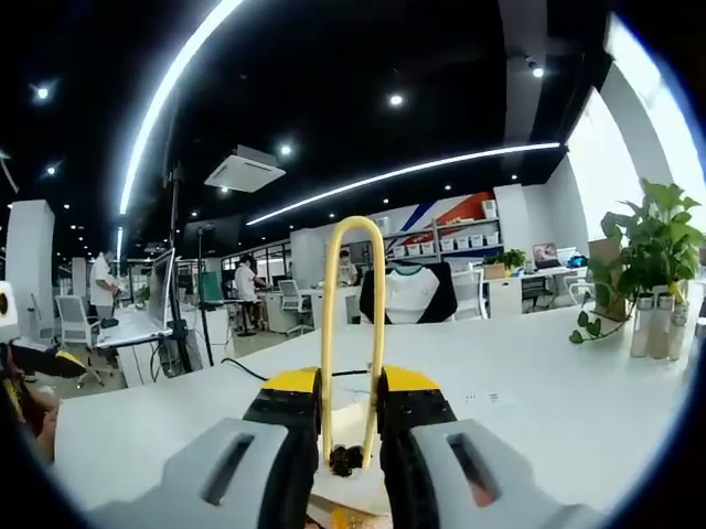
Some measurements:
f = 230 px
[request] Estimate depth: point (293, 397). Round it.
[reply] 7 centimeters
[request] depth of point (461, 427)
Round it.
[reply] 5 centimeters
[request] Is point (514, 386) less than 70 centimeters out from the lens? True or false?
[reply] true
